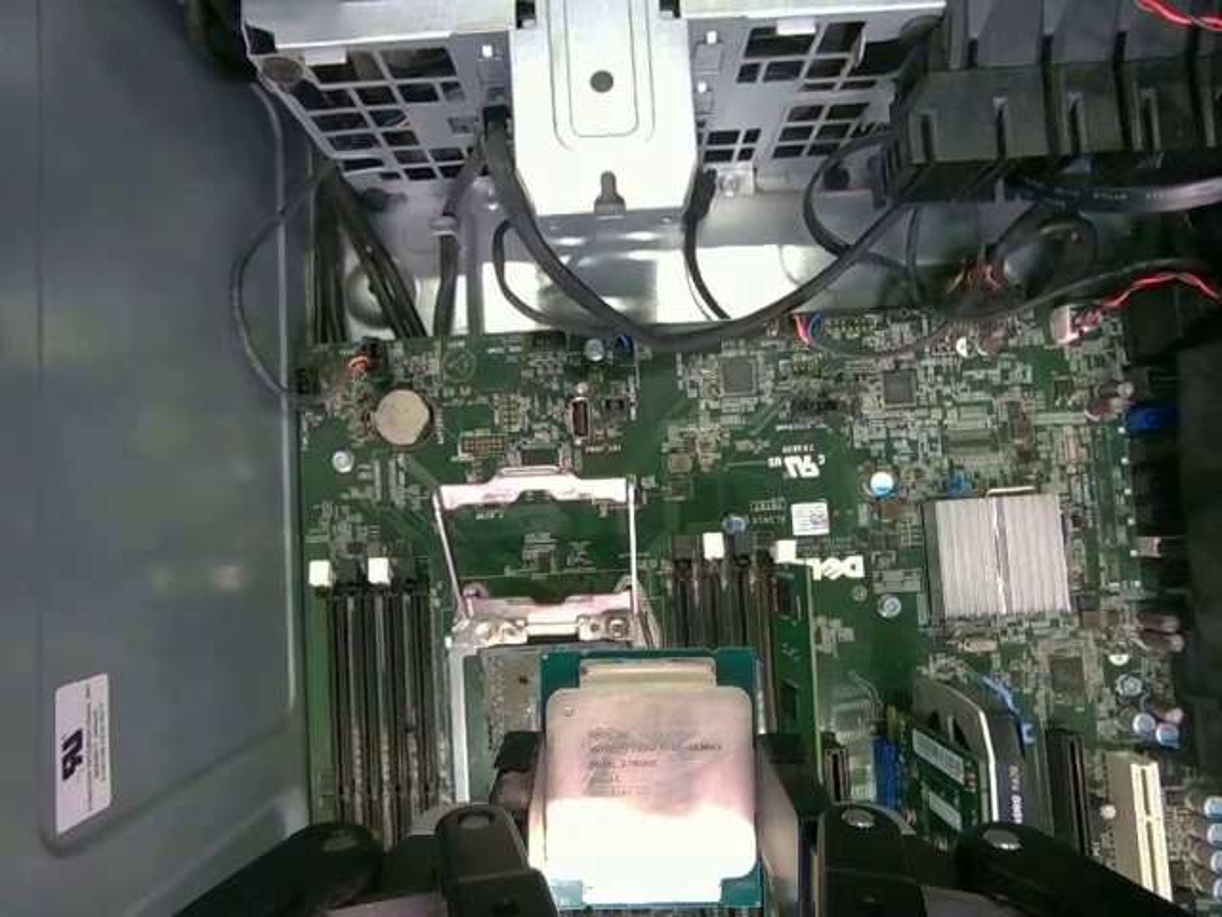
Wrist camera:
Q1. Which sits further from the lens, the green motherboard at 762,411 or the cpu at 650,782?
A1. The green motherboard.

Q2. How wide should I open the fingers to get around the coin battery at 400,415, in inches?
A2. Approximately 0.9 inches.

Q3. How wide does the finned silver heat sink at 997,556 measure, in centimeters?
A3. Approximately 4.6 centimeters.

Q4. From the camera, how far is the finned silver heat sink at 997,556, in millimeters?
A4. Approximately 260 millimeters.

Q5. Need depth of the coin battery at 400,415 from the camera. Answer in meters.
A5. Approximately 0.273 meters.

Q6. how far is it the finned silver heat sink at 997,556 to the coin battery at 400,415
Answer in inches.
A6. Approximately 8.5 inches.

